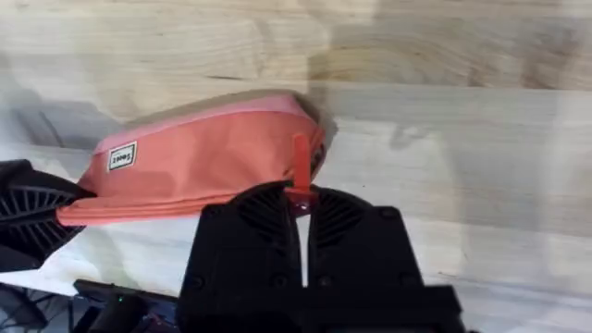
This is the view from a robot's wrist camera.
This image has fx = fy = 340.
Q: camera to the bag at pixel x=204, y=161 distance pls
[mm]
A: 254 mm
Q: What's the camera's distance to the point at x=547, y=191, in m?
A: 0.273 m
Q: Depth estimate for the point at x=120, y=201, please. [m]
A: 0.265 m
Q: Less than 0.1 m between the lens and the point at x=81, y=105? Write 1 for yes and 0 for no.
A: 0
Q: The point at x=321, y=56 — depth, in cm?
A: 24.7 cm
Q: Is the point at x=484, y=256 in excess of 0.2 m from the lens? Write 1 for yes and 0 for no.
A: 1
